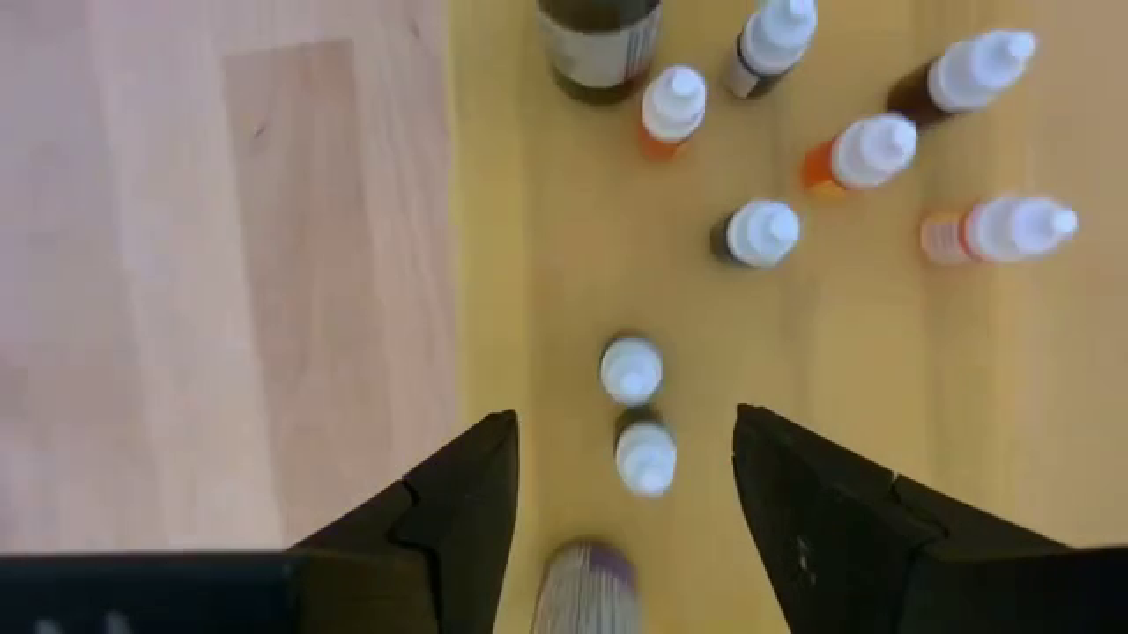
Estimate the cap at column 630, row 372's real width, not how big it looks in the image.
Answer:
~1.7 cm
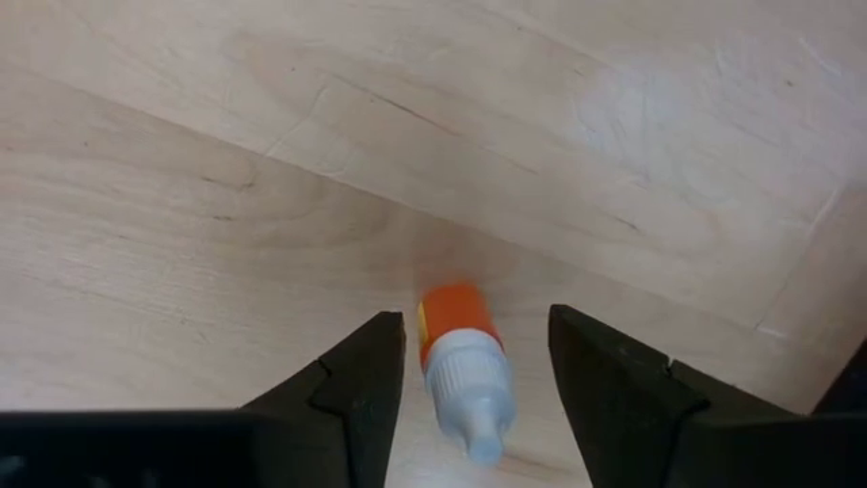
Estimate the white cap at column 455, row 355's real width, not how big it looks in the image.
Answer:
~1.5 cm
